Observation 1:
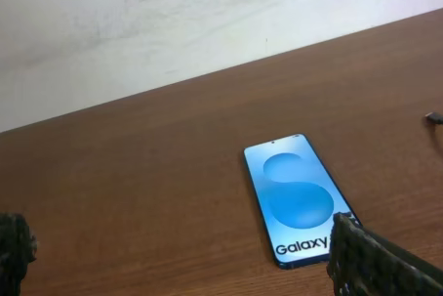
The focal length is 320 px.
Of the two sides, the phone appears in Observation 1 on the right.
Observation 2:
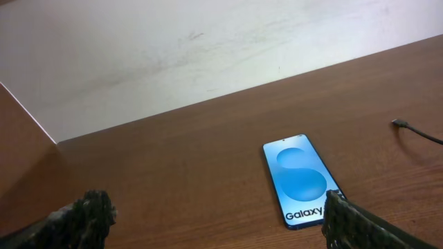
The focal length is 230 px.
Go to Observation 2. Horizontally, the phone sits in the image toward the right.
